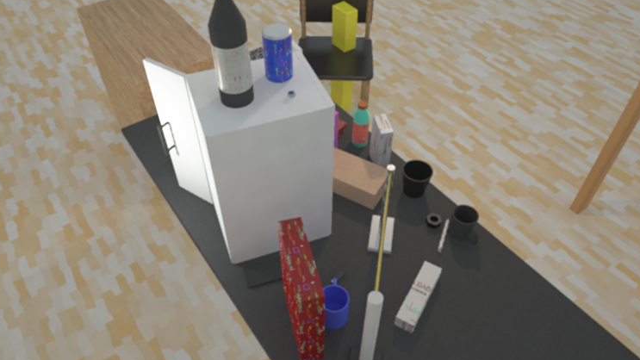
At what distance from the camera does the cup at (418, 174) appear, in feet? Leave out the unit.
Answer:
5.1
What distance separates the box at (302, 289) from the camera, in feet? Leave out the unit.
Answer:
3.3
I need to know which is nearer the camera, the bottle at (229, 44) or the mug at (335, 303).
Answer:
bottle
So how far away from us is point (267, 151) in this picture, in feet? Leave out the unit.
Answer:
3.7
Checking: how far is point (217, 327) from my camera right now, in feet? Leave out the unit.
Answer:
7.3
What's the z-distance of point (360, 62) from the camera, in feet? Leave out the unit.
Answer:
9.3
